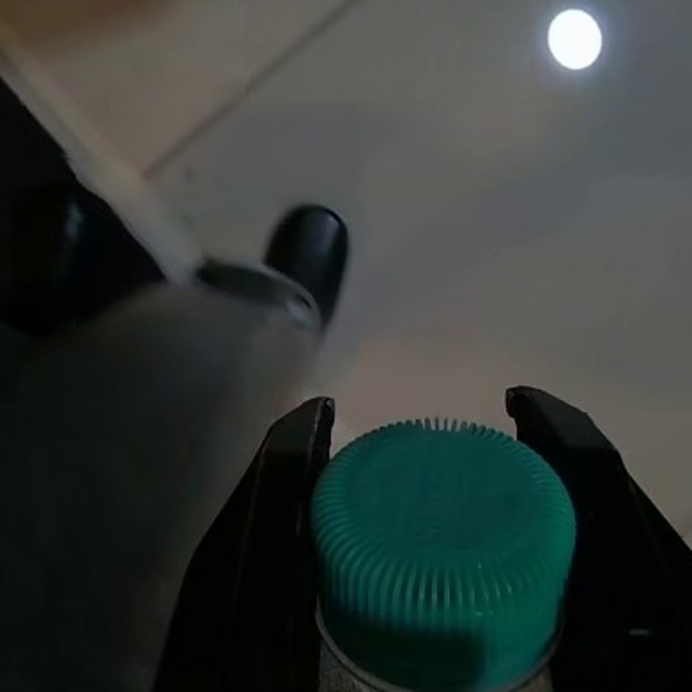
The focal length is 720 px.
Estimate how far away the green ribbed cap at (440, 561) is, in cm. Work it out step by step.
Physical size ≈ 2.5 cm
Endpoints: (313, 541), (565, 582)
Size in pixels = √((565 − 313)² + (582 − 541)²) = 255 px
Depth = focal length × physical size ÷ size in pixels = 720 × 2.5 ÷ 255 = 7.1 cm
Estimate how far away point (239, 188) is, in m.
0.614
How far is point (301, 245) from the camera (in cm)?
60.6
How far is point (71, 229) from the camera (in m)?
0.613
